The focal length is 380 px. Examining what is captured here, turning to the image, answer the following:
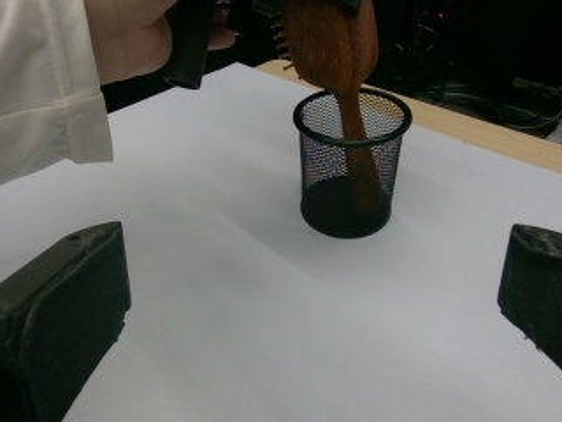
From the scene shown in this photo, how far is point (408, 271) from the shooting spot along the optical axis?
0.979 ft

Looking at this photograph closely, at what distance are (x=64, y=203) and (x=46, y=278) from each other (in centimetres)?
37.5

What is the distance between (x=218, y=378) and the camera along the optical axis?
24.3 centimetres

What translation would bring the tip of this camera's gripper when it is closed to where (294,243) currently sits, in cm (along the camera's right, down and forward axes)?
(0.3, 2.1, 21.6)

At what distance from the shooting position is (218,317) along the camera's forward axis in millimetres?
277

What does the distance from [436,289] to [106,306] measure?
0.258 meters

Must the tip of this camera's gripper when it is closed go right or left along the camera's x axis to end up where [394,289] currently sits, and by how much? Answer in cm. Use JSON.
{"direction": "right", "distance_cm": 7.7}

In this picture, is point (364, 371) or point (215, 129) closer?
point (364, 371)

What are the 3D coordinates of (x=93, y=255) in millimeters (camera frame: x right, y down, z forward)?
(-37, 9, 75)

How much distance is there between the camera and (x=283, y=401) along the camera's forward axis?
231 millimetres

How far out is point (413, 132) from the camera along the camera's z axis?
452mm

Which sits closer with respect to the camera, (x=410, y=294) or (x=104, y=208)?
(x=410, y=294)

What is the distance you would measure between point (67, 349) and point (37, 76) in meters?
0.176

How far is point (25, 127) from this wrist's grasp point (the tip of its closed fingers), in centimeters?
17.0

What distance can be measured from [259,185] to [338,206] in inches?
4.25

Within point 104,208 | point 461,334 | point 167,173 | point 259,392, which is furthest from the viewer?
point 167,173

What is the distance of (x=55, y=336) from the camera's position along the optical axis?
0.209ft

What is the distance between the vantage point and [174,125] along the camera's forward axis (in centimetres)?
49.7

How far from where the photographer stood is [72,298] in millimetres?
68

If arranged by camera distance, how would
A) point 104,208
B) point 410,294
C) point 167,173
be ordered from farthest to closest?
point 167,173, point 104,208, point 410,294

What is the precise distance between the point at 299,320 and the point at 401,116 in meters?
0.173

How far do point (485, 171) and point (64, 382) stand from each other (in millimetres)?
410

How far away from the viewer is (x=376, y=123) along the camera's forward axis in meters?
0.319

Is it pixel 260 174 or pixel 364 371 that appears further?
pixel 260 174

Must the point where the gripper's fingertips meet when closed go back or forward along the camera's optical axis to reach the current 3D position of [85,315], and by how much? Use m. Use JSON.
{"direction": "back", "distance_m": 0.041}

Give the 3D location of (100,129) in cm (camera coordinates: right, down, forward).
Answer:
(-10.0, -4.5, 21.1)

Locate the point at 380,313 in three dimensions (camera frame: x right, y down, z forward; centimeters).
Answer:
(7.1, 7.3, 27.2)
